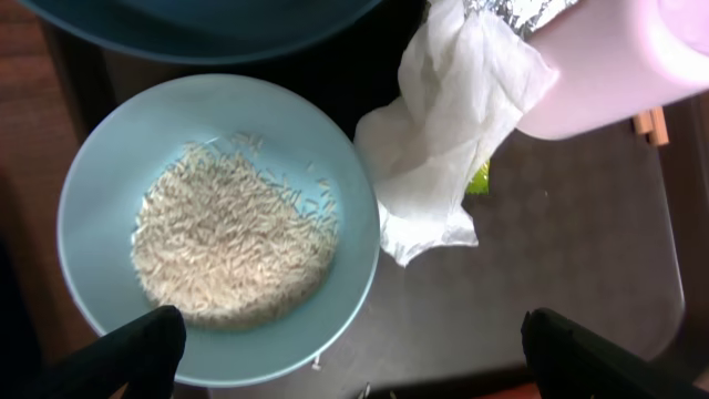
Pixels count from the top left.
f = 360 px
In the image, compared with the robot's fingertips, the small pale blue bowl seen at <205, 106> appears higher.
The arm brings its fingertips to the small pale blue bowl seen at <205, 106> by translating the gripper 5.9 cm to the left, 4.3 cm up and 7.1 cm forward.
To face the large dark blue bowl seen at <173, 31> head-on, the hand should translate 8.5 cm to the left and 7.0 cm up.
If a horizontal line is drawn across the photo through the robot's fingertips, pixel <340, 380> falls below it.
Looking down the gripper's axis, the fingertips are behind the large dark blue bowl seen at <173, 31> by 11.2 cm.
